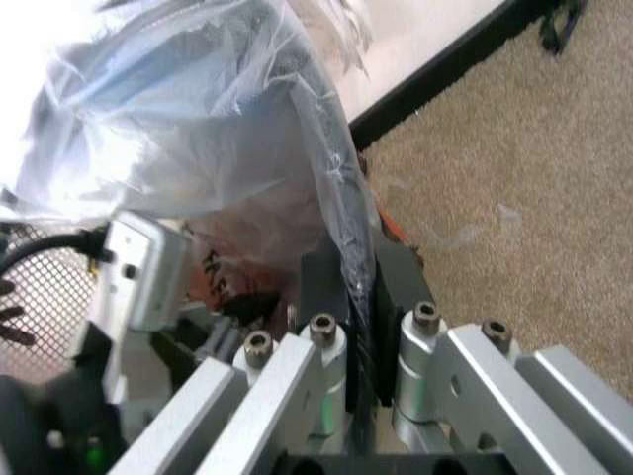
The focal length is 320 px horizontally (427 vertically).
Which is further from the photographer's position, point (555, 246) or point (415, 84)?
point (415, 84)

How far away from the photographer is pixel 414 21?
419mm

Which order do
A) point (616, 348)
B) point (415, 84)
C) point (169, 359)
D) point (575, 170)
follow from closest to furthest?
point (169, 359), point (616, 348), point (575, 170), point (415, 84)

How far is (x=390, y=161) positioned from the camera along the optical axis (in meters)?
0.499

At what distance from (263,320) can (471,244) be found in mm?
278

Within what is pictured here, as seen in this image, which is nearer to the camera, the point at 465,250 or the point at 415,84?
the point at 465,250

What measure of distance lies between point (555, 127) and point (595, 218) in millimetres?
99

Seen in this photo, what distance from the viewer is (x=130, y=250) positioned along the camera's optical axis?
15.6 cm

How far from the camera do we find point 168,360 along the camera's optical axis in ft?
0.560

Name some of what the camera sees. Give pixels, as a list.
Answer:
- bag (227, 128)

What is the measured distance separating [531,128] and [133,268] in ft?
1.490

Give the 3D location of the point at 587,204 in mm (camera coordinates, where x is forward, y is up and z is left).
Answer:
(346, 29, -298)

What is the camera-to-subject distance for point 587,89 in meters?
0.382

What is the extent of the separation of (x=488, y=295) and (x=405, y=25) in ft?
0.908

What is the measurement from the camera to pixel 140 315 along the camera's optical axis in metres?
0.153

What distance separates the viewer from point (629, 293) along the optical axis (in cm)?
30.4

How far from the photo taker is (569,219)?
0.350m

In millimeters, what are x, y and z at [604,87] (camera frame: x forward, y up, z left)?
(374, 134, -343)
